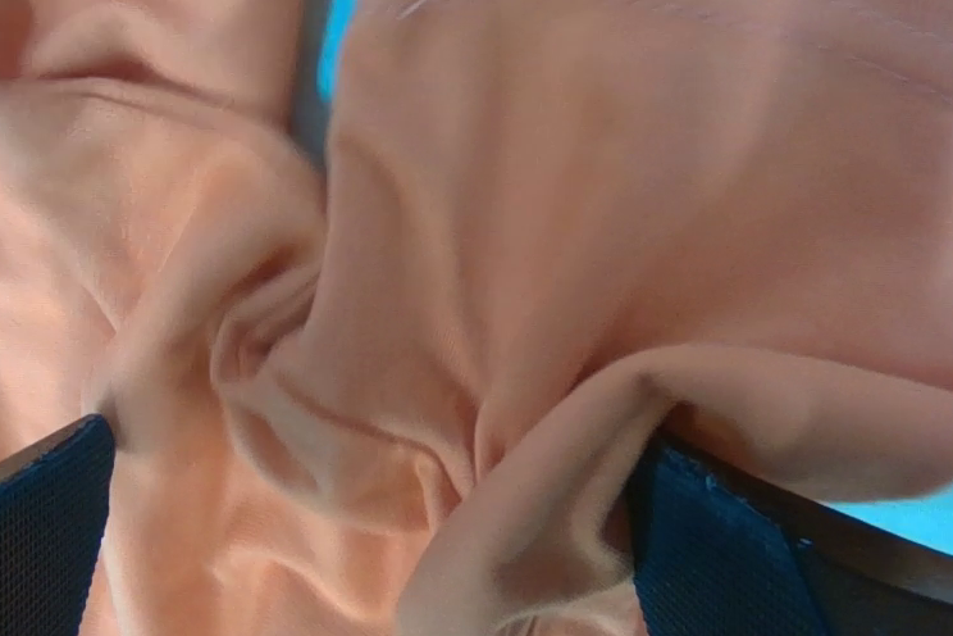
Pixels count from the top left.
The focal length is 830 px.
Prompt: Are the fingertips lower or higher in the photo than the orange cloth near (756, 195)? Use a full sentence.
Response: The fingertips are lower in the photo.

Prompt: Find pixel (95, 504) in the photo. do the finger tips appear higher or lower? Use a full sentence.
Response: The finger tips are higher in the photo.

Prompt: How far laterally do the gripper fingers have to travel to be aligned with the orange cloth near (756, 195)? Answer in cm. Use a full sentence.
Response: The horizontal offset in the image from the tool tip to the orange cloth near (756, 195) is 5.9 cm to the right.

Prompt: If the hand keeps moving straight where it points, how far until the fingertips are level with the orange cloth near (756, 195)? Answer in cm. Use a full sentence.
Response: The along-axis distance from the fingertips to the orange cloth near (756, 195) works out to 1.2 cm.

